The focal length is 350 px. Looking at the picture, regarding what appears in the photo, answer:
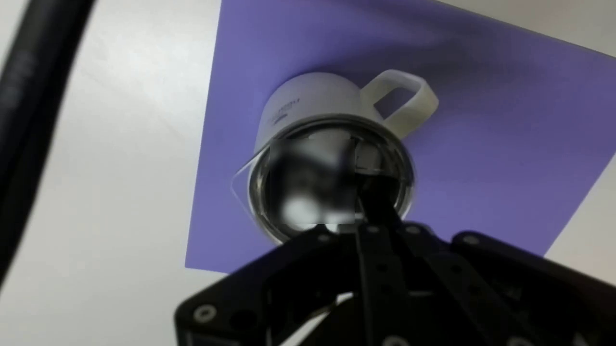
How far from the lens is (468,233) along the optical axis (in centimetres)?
12.5

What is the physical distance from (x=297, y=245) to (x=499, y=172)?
0.243m

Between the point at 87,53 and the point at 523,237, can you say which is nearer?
the point at 87,53

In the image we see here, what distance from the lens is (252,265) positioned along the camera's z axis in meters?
0.106

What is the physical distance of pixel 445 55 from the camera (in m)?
0.247

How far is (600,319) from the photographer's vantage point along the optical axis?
88 millimetres

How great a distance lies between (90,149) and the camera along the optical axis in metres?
0.263

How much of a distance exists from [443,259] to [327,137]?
0.084 meters

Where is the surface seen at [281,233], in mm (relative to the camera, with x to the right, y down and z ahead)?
(-15, 32, 189)

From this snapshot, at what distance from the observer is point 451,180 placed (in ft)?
0.969

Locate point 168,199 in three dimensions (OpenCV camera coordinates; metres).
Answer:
(-0.115, 0.020, 0.287)

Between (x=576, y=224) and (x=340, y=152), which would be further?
(x=576, y=224)

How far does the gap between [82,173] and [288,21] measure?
0.194 m

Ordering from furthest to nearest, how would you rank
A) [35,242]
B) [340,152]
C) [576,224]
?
[576,224] → [35,242] → [340,152]

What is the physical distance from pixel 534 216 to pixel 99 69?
369 millimetres

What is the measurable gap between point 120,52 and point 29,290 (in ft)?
0.802

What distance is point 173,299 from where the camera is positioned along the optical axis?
339mm

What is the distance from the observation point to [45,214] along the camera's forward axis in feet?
0.940

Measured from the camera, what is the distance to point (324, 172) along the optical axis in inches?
7.06

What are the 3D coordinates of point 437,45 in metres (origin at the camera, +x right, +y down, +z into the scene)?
(0.088, -0.089, 0.244)

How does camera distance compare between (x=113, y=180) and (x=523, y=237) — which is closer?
(x=113, y=180)

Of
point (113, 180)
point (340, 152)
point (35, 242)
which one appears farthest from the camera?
point (35, 242)

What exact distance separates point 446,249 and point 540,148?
0.224 m
